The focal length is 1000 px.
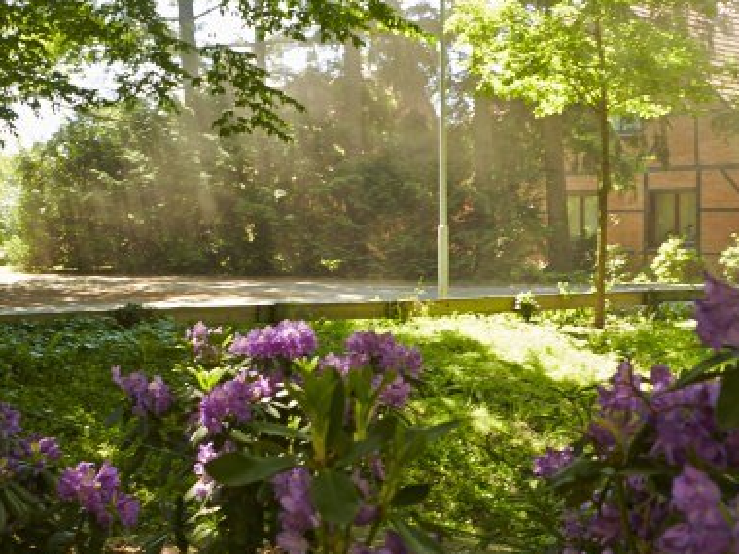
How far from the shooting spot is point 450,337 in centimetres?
1088

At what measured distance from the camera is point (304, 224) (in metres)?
25.2

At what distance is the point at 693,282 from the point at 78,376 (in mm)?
14166

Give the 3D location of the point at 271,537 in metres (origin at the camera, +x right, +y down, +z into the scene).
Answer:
(-0.27, 0.71, 2.77)

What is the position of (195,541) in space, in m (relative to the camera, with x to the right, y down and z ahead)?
(-0.50, 0.75, 2.88)

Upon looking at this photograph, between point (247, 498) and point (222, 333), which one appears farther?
point (222, 333)

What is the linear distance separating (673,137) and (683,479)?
2538 centimetres

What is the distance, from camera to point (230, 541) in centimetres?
265

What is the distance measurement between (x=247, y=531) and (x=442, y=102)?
12.8 metres

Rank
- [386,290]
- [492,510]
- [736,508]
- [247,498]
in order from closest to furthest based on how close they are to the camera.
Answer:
[736,508] < [247,498] < [492,510] < [386,290]

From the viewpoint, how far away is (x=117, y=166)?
996 inches

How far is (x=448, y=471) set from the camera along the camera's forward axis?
19.1 ft

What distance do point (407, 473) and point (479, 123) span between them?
66.6 feet

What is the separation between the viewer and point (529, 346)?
10.5 metres

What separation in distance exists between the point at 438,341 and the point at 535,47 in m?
4.16

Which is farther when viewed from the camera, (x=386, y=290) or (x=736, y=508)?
(x=386, y=290)

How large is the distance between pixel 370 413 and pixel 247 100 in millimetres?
7306

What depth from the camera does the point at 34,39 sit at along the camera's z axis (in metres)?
9.75

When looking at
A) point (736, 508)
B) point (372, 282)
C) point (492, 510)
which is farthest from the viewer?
point (372, 282)

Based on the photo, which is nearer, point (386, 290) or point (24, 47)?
point (24, 47)

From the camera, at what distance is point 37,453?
7.83 ft

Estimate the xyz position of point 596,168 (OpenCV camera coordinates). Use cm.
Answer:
(539, -260, 2359)

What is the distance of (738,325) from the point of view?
1249 millimetres
